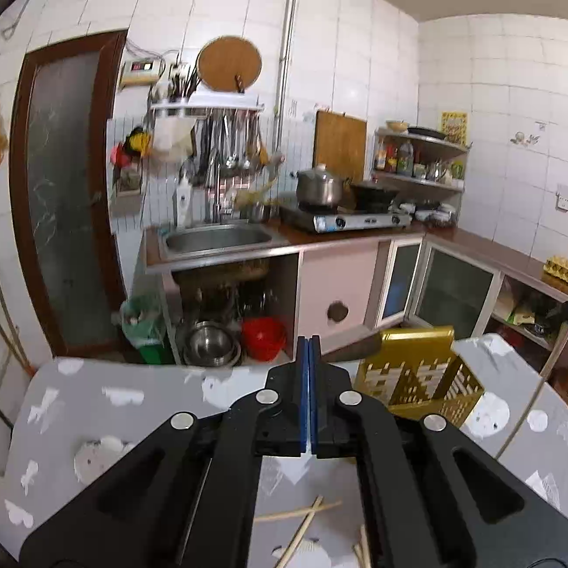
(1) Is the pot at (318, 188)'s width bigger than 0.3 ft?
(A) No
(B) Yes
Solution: B
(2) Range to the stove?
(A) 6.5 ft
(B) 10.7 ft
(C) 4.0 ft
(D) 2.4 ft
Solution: C
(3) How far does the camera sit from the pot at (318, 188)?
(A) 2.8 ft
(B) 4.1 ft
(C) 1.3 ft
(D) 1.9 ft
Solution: B
